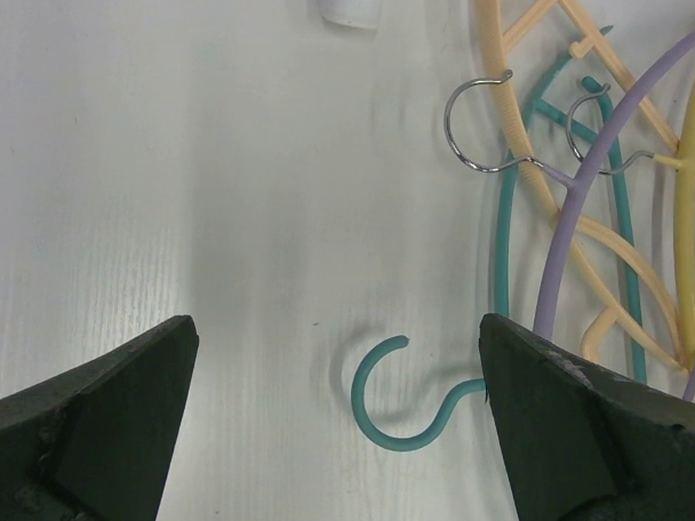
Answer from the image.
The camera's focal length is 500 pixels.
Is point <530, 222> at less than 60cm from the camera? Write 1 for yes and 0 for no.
1
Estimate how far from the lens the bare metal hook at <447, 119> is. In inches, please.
About 11.0in.
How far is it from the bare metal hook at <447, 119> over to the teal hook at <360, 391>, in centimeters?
Best guess: 15.7cm.
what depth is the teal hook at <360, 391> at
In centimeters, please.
Its depth is about 24.7cm.
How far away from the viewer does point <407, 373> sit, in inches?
Roughly 10.7in.
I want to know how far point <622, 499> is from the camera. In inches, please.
2.9in, roughly.
